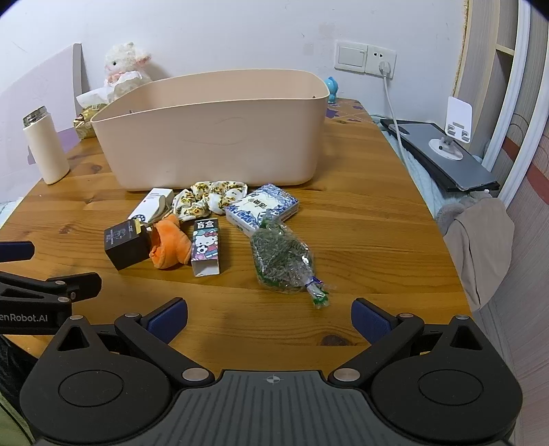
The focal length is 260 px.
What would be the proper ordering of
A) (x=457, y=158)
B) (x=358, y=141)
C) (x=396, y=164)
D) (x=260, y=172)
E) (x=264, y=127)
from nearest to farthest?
1. (x=264, y=127)
2. (x=260, y=172)
3. (x=396, y=164)
4. (x=358, y=141)
5. (x=457, y=158)

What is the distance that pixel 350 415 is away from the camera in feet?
0.141

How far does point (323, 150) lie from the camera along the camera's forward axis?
39.2 cm

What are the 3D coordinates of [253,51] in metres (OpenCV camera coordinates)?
(-0.057, -0.509, 0.553)

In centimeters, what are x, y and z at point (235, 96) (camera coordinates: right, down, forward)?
(-6.8, -24.8, 39.0)

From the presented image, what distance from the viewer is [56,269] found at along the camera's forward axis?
225 millimetres

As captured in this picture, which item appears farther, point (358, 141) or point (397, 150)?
point (397, 150)

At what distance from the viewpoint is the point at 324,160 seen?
371 millimetres

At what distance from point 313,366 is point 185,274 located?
139 millimetres

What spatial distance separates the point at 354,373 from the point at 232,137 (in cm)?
24.9

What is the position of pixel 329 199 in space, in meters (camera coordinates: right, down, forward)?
(0.067, -0.049, 0.304)

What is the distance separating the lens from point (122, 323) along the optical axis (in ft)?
0.256

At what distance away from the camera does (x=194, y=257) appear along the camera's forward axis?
0.698ft

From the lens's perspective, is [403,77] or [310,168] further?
[403,77]

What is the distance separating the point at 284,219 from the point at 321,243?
46 millimetres

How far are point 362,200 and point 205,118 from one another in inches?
8.15

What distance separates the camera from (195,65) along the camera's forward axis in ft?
1.893

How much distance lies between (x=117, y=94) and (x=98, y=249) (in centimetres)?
50.0

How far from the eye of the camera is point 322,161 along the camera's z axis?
369 mm

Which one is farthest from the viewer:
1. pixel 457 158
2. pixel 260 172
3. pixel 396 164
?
pixel 457 158

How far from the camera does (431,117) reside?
64.3 centimetres

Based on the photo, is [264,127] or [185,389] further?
[264,127]

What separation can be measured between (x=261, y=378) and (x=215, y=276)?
0.178m
